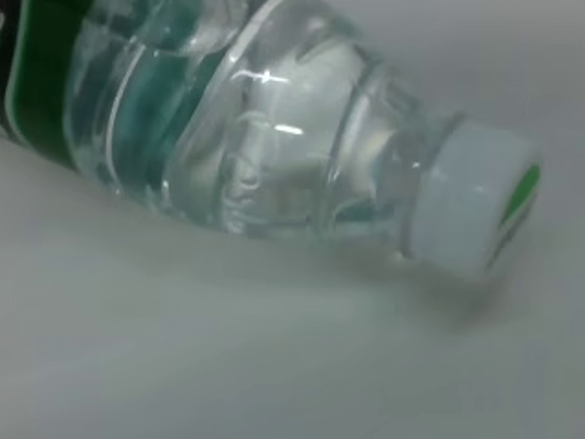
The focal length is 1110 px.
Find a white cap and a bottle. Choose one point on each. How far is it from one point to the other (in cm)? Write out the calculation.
White cap: pixel (479, 186), depth: about 22.6 cm
Bottle: pixel (145, 57), depth: about 23.7 cm
Gap across the image: about 7.5 cm
Depth gap = 23.7 - 22.6 = 1.1 cm
Total distance = sqrt(gap across the image^2 + depth gap^2) = sqrt(7.5^2 + 1.1^2) = 7.6 cm
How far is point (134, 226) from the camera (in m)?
0.279
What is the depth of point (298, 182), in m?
0.238
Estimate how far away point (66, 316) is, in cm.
26.9
